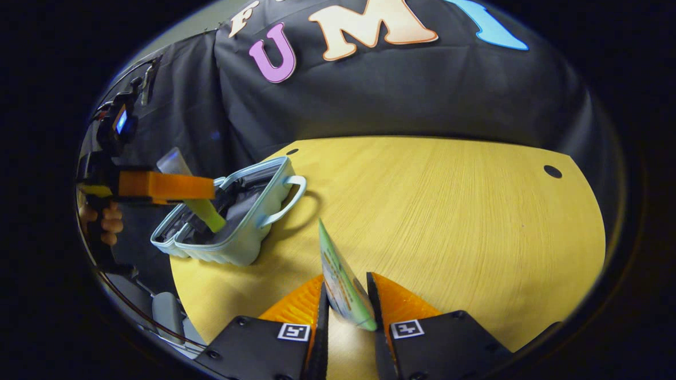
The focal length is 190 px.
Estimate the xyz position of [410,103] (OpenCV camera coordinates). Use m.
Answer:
(0.208, -0.294, 0.459)

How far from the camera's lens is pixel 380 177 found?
0.399 metres

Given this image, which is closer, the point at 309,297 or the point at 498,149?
the point at 309,297

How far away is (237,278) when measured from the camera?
273mm

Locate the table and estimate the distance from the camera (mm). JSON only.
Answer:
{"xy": [451, 213], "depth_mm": 256}

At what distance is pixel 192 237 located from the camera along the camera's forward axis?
1.072 feet

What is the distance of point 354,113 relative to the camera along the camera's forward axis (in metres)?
0.582

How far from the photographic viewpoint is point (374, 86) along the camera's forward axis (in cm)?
47.6

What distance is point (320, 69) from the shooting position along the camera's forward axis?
19.99 inches

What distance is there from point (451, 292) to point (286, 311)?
0.622 ft

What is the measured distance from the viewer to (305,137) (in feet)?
2.525

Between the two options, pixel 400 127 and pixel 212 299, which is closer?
pixel 212 299

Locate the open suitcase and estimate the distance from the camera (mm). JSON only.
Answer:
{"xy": [239, 236], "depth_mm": 262}

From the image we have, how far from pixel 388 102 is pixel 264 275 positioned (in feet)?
1.950

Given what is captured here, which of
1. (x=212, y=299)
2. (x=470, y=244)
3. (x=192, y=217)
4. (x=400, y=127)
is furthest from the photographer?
(x=400, y=127)

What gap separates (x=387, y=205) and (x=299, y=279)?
206 millimetres

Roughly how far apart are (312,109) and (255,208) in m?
0.519

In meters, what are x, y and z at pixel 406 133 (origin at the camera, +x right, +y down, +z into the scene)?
(0.217, -0.209, 0.537)

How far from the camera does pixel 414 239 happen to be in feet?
0.801
